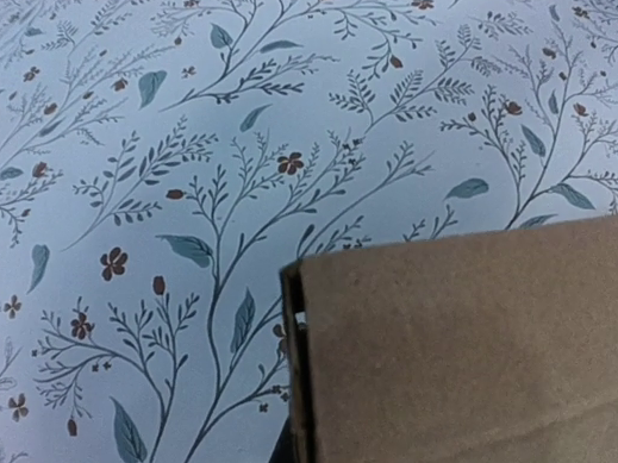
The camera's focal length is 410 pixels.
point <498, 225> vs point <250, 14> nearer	point <498, 225>
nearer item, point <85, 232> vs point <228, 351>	point <228, 351>
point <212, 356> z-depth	16.9 cm
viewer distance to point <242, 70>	24.0 cm
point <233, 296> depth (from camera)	18.0 cm
